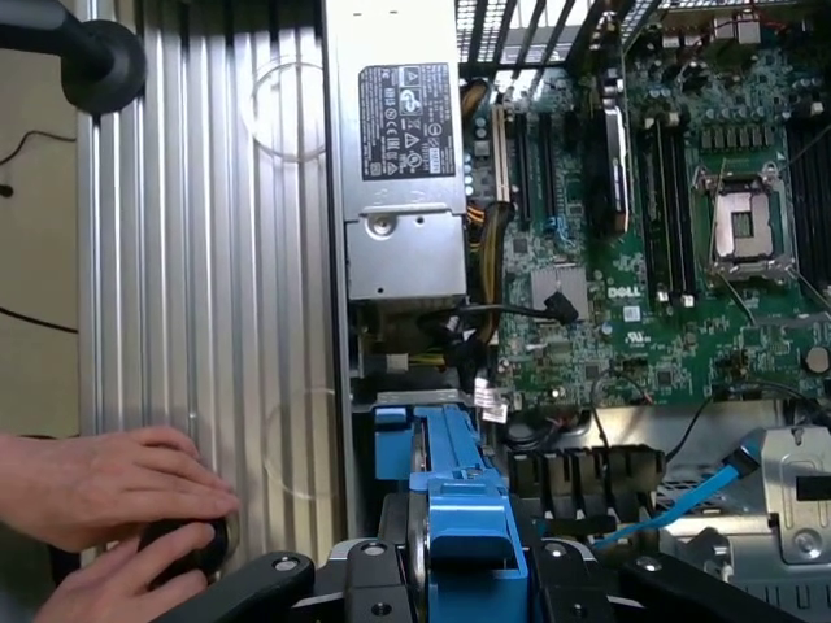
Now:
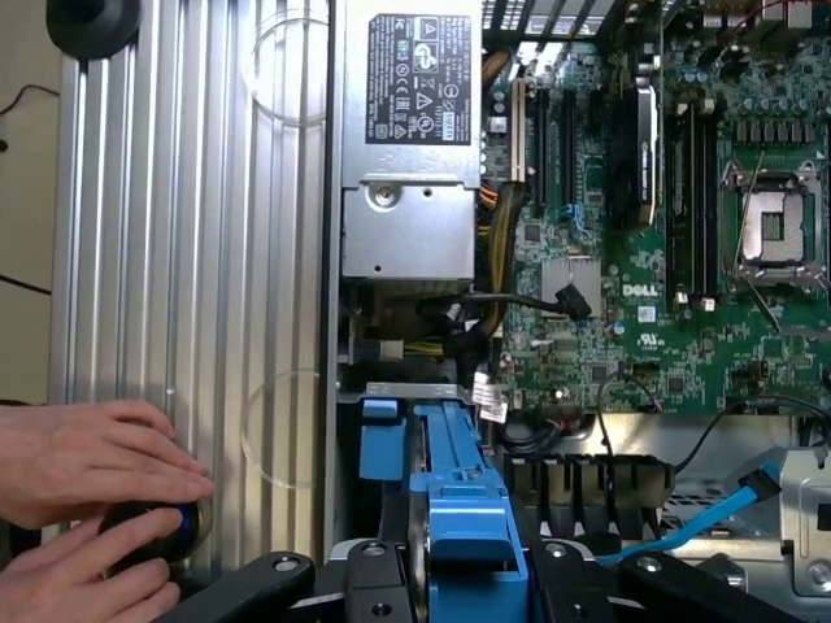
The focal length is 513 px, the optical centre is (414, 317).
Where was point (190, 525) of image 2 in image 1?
[220, 538]
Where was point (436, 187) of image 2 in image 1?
[428, 215]
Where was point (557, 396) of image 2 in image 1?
[554, 395]
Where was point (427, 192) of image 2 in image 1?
[420, 220]
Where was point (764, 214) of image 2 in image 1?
[733, 214]
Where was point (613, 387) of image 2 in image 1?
[605, 383]
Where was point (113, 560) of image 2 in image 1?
[157, 571]
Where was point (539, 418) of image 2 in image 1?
[539, 417]
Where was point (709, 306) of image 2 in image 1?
[689, 303]
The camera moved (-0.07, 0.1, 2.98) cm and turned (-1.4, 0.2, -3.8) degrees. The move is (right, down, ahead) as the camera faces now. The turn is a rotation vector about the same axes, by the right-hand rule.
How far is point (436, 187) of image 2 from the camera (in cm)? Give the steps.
Match in image 1: (428, 215)
Lens distortion: small
Corrected for the turn = (428, 215) rotated by (1.4, -0.2, 3.8) degrees = (433, 203)
Shift in y = 203 - 187 = 16 px
Pixels from centre = 203 - 317 = -114 px
Depth = (focal length * move down - pixels from centre * move ahead) / shift = (513 * 0.1 - (-114) * 2.98) / 16 = (51.3 - (-339.72)) / 16 = 391.02 / 16 = 24.4 cm
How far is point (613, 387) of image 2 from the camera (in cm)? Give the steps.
Match in image 1: (605, 383)
Lens distortion: small
Corrected for the turn = (605, 383) rotated by (1.4, -0.2, 3.8) degrees = (598, 383)
Shift in x = 598 - 613 = -15 px
Pixels from centre = 598 - 414 = 184 px
Depth = (focal length * move right - pixels from centre * move ahead) / shift = (513 * (-0.07) - 184 * 2.98) / (-15) = (-35.91 - 548.32) / (-15) = -584.23 / (-15) = 38.9 cm
